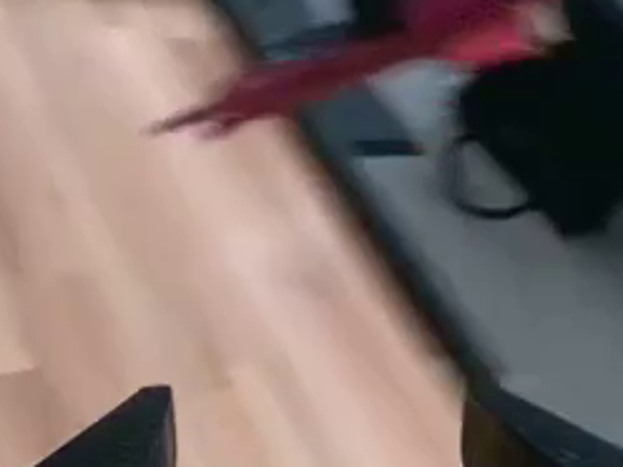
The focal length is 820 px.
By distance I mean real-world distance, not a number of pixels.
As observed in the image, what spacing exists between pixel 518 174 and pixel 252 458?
2349 millimetres

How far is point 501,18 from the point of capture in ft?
0.646

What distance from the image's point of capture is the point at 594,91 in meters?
2.421

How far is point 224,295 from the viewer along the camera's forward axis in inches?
17.72

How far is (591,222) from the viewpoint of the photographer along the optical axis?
8.327 feet

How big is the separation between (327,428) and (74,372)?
0.137 m

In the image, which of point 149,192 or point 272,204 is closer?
point 149,192

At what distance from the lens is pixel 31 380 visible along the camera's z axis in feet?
1.150

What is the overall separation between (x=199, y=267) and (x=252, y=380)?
2.92 inches

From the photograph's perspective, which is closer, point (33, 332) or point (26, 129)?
point (33, 332)

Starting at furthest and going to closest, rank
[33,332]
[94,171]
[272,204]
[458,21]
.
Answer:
[272,204] > [94,171] > [33,332] > [458,21]

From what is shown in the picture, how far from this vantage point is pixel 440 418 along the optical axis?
475 mm

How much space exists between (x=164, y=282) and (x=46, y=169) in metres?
0.092

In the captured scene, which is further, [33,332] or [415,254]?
[415,254]

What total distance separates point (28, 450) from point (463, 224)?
81.21 inches

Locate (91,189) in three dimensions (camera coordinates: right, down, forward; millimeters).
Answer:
(-124, -24, 450)

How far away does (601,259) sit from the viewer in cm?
260.4

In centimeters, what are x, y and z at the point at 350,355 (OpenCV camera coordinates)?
(2.1, 7.1, 47.0)

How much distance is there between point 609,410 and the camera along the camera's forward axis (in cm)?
208.0

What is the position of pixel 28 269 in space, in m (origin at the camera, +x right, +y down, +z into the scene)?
(-0.139, 0.018, 0.390)

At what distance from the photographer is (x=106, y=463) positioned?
7.7cm

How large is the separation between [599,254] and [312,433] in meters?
2.378

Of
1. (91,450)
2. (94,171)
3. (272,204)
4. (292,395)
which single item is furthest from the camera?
(272,204)
